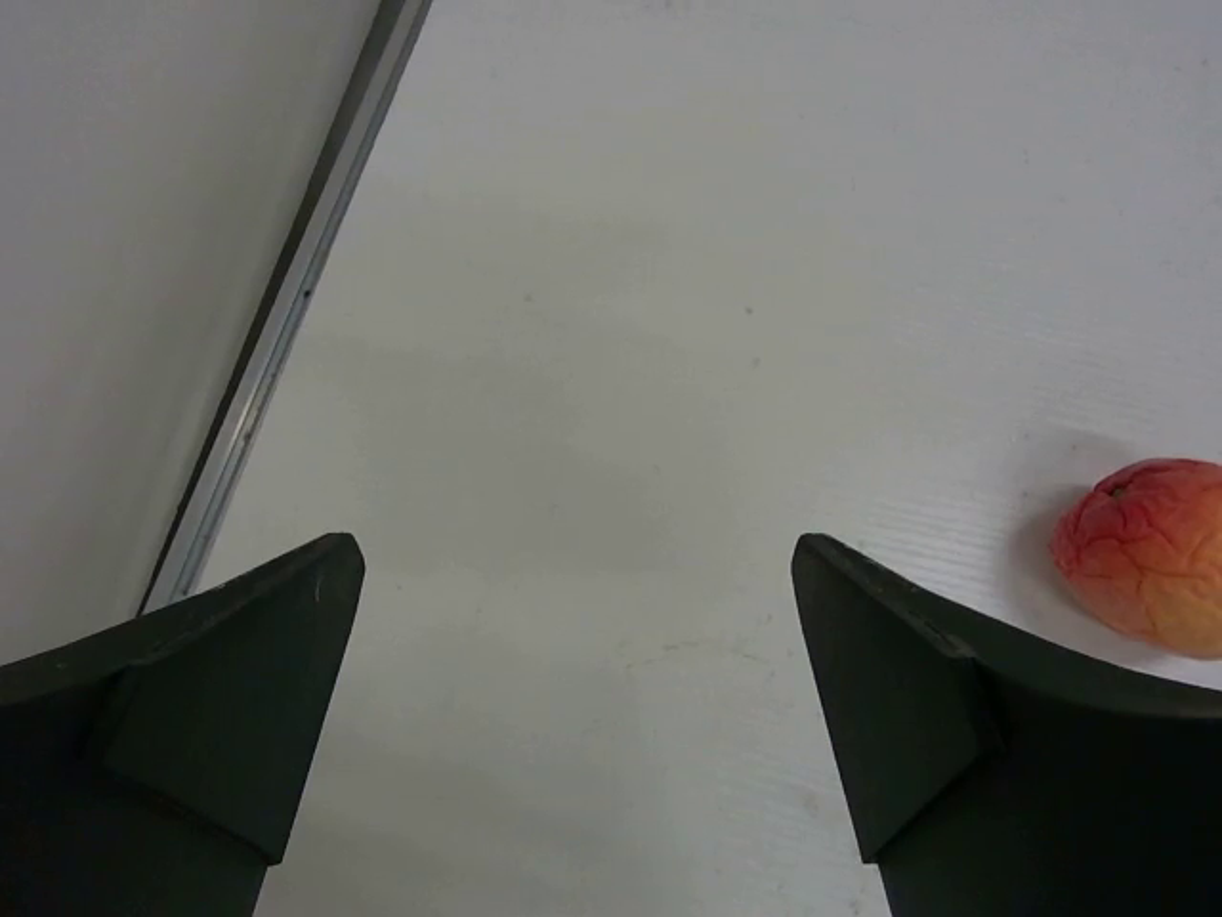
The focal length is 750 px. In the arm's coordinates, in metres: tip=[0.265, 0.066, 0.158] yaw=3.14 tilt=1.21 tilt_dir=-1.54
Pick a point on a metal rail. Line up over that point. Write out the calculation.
Metal rail: pixel (287, 306)
Spot straight below the gripper: (618, 634)
Offset right in the image ≈ -0.158 m
Offset up in the image ≈ 0.158 m
Image right, in the arm's axes = (cos(yaw), sin(yaw)) = (cos(3.14), sin(3.14)) = (-1.000, 0.002)
Image up, in the arm's axes = (-sin(yaw), cos(yaw)) = (-0.002, -1.000)
Move = offset right × image right + offset up × image up = -0.158 × (-1.000, 0.002) + 0.158 × (-0.002, -1.000) = (0.158, -0.158) m
Goal = tip + move = (0.265, 0.066) + (0.158, -0.158) = (0.423, -0.092) m
Distance to move = √(0.158² + (-0.158)²) = 0.223 m
Lined up to begin with (within 0.02 m)? 0.223 ≥ 0.02, so no
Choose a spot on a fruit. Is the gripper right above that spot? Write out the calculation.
Fruit: pixel (1146, 556)
Spot straight below the gripper: (618, 634)
Offset right in the image ≈ 0.168 m
Offset up in the image ≈ 0.015 m
Image right, in the arm's axes = (cos(yaw), sin(yaw)) = (cos(3.14), sin(3.14)) = (-1.000, 0.002)
Image up, in the arm's axes = (-sin(yaw), cos(yaw)) = (-0.002, -1.000)
Move = offset right × image right + offset up × image up = 0.168 × (-1.000, 0.002) + 0.015 × (-0.002, -1.000) = (-0.168, -0.015) m
Goal = tip + move = (0.265, 0.066) + (-0.168, -0.015) = (0.097, 0.051) m
Distance to move = √((-0.168)² + (-0.015)²) = 0.169 m
Lined up (within 0.02 m)? 0.169 ≥ 0.02, so no
